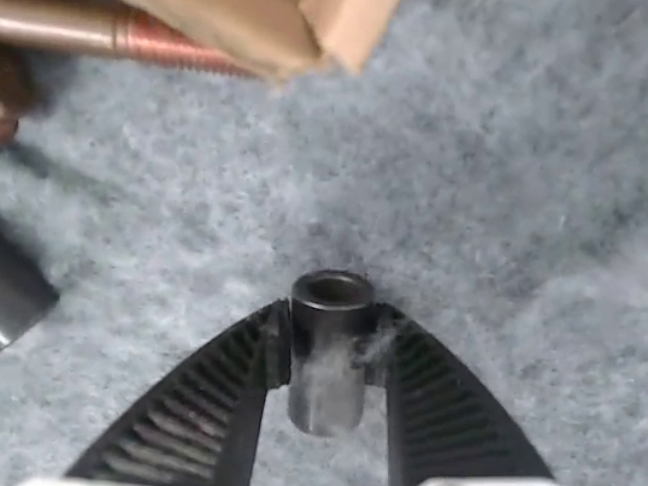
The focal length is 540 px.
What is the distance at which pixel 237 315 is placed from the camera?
0.431 ft

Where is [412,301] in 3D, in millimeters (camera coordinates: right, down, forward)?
(21, 14, 128)

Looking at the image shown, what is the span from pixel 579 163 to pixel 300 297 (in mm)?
66

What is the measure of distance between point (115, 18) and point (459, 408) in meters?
0.091

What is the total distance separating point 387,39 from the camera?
10.6 centimetres

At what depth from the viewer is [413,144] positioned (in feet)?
0.373

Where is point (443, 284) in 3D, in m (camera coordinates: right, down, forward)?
(0.028, 0.010, 0.126)

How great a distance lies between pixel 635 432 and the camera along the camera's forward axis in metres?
0.141

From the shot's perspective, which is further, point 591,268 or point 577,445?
point 577,445

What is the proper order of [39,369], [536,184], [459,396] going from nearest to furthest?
1. [459,396]
2. [536,184]
3. [39,369]

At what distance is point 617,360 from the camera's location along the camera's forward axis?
13.2cm

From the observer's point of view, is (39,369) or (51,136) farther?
(39,369)

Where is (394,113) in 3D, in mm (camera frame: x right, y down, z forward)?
(15, -27, 111)

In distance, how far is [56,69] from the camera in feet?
0.362

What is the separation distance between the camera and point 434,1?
10.3cm

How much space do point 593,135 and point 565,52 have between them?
0.018 m

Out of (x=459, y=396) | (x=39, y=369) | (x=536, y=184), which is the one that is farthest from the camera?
(x=39, y=369)

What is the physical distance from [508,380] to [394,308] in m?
0.038

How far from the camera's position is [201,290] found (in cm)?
12.9

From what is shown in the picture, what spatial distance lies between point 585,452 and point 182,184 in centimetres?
12.5

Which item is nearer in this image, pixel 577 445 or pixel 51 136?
pixel 51 136

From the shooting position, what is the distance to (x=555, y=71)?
4.20 inches

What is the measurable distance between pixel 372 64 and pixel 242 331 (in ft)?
0.196
